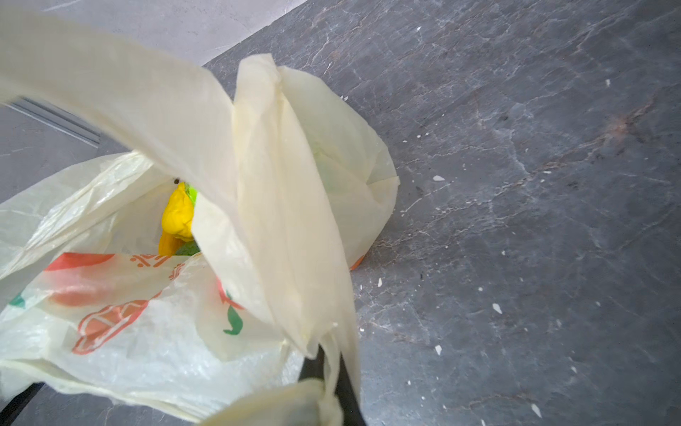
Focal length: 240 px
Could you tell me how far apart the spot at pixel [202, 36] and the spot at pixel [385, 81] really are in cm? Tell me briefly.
approx 39.0 cm
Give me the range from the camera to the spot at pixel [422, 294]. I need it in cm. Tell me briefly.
19.5 cm, roughly.
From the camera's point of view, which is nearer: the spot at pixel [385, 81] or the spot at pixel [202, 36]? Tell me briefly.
It looks like the spot at pixel [385, 81] is nearer.
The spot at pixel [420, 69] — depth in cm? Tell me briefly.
Roughly 25.8 cm.
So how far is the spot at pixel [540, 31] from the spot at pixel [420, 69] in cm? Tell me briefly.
It comes to 10.1 cm.
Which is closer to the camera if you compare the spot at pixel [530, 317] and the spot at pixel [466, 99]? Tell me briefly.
Closer: the spot at pixel [530, 317]
